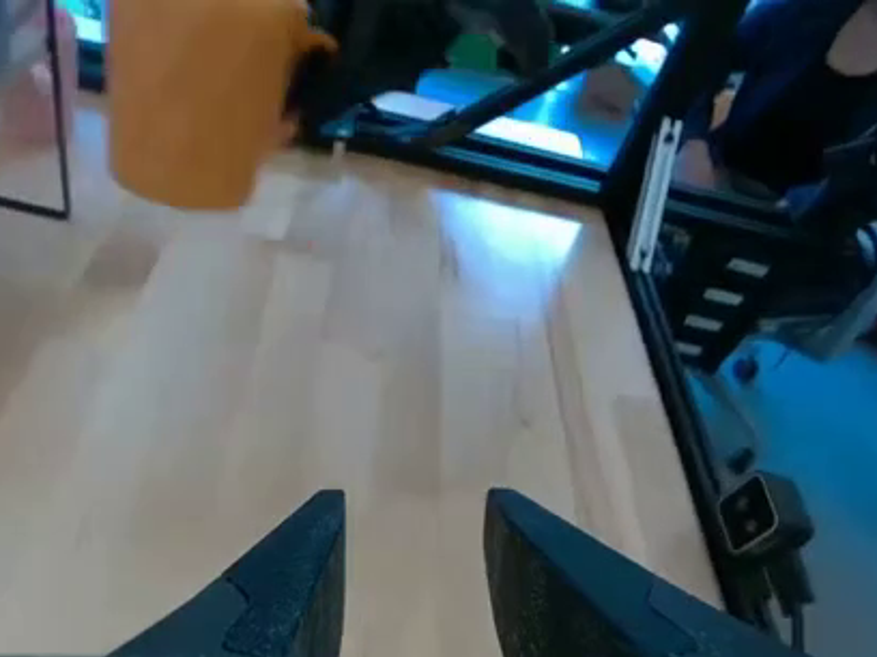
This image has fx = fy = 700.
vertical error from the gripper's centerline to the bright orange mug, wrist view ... up 90 millimetres
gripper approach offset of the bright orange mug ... 223 millimetres
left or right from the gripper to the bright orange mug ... left
